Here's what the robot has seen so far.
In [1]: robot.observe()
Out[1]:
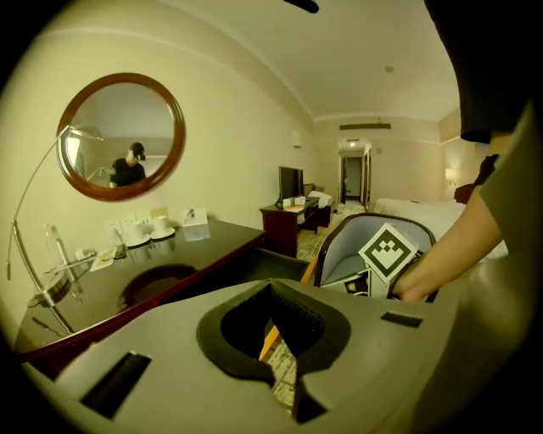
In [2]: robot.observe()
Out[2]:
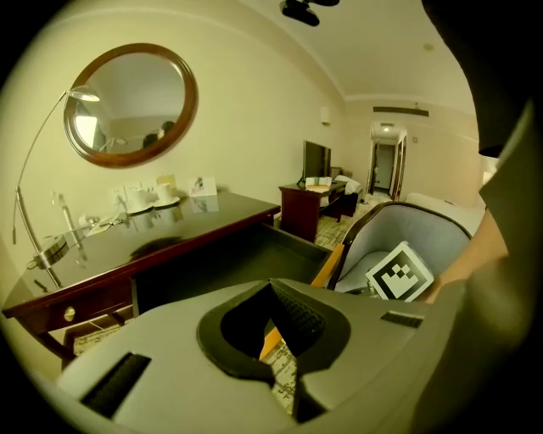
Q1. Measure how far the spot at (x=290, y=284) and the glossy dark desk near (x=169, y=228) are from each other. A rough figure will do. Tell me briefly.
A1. Somewhere around 410 mm.

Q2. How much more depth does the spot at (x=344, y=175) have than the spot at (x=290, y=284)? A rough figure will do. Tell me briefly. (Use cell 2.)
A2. The spot at (x=344, y=175) is 2481 mm farther back.

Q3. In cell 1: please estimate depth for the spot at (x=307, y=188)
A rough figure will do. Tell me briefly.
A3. I'd estimate 2753 mm.

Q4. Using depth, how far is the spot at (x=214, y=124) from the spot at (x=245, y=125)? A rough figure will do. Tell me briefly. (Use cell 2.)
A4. 264 mm or so.

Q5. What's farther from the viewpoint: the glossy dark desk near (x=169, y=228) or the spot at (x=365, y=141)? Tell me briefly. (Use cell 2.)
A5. The spot at (x=365, y=141) is further away.

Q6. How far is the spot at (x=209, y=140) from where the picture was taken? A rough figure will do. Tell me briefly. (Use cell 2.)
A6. Its depth is about 740 mm.

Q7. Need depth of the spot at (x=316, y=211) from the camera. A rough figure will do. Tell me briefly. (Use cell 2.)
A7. 1144 mm, roughly.

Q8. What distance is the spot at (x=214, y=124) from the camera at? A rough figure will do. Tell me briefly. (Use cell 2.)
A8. It's roughly 726 mm from the lens.

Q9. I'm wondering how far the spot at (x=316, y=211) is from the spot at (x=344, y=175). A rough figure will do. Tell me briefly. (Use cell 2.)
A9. Somewhere around 2088 mm.

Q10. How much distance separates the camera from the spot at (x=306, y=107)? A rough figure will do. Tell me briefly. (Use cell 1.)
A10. Estimated at 2495 mm.

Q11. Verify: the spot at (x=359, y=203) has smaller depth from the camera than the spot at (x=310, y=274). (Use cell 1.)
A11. No.

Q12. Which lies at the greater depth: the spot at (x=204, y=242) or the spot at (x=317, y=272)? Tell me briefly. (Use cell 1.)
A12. It's the spot at (x=317, y=272).

